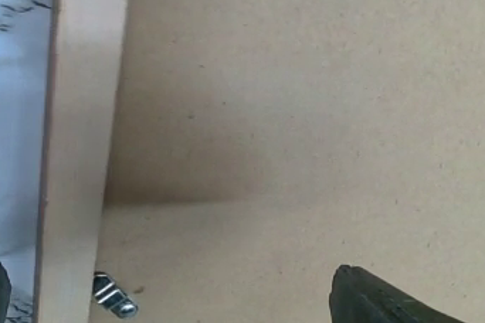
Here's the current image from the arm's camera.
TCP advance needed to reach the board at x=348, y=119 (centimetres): 5.5
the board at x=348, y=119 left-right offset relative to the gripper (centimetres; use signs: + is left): -5.5
